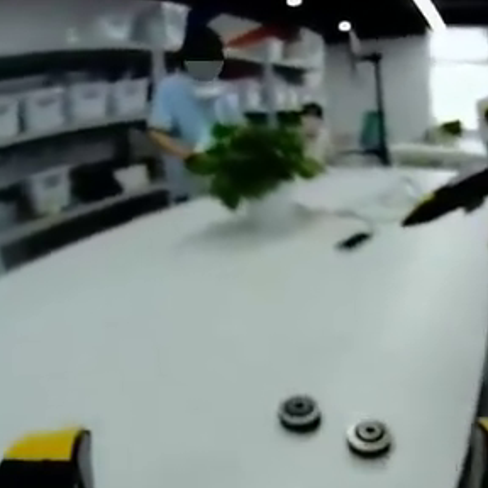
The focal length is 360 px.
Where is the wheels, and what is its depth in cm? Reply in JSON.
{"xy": [300, 415], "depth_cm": 33.5}
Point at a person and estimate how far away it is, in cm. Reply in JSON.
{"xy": [187, 102], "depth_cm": 160.6}
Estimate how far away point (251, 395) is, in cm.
39.6
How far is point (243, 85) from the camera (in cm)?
333.0
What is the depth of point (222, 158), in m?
0.909
